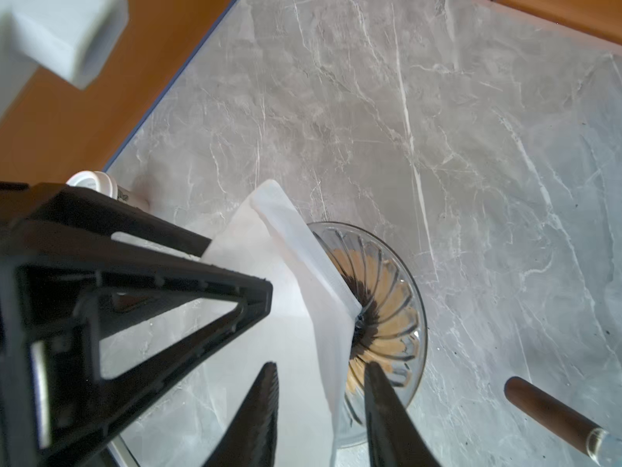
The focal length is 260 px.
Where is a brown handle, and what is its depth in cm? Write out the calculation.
Position in the image: (540, 406)
Opposite edges: (542, 425), (558, 400)
Size in pixels = √((558 - 542)² + (425 - 400)²) = 30 px
Real size ≈ 2.1 cm
Depth = focal length × real size / size in pixels = 260 × 2.1 / 30 = 18.2 cm
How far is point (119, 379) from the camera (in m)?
0.087
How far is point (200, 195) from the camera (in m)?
0.381
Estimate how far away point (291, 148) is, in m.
0.366
